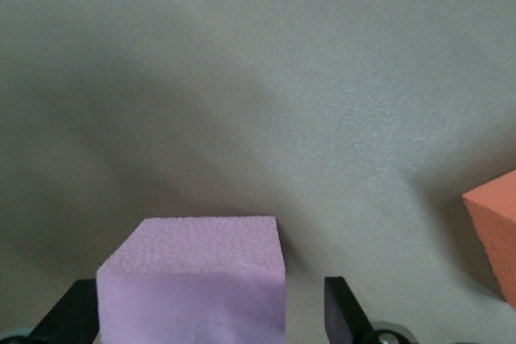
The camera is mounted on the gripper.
If the wrist camera were aimed at the pink block seen at (191, 290), which way should it pan to aim at the orange block seen at (510, 208), right or left? Format: JSON
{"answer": "right"}
If a cloth were dragged sideways across the view toward the left, which would be the final one it met, the pink block seen at (191, 290) or the orange block seen at (510, 208)? Format: JSON
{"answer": "the pink block"}
